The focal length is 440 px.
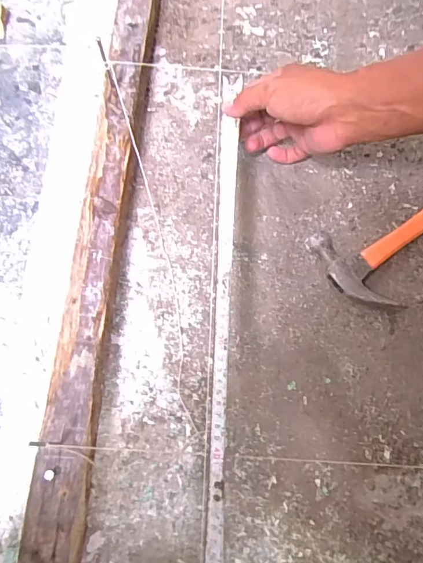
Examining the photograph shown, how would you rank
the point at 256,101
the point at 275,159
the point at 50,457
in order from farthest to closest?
the point at 275,159 → the point at 256,101 → the point at 50,457

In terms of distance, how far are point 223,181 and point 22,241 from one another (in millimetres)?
355

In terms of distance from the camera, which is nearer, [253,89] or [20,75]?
[253,89]

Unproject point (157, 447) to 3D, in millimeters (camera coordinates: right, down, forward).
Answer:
(-55, 171, 436)

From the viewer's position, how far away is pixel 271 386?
1.485ft

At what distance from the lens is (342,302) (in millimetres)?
483

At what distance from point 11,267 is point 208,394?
0.373m

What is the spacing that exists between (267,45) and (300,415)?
0.477 meters

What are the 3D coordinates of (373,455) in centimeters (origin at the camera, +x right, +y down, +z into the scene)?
(16.5, 17.8, 42.7)

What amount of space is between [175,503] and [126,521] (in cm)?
5.0

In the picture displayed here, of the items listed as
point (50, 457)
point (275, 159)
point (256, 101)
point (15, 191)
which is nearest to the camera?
point (50, 457)

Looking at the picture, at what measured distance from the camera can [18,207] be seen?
67.5cm

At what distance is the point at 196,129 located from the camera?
0.552 meters

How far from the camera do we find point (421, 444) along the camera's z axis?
1.417 feet

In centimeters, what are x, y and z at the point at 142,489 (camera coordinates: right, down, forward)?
(-6.8, 20.8, 42.1)

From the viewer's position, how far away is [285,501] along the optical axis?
16.29 inches

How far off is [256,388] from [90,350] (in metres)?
0.174

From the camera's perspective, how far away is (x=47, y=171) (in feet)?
2.215

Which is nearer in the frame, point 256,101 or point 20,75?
point 256,101

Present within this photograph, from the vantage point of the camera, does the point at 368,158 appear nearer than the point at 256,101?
No

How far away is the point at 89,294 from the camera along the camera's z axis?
1.472ft

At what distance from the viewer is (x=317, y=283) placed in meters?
0.490

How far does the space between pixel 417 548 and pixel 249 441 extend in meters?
0.188
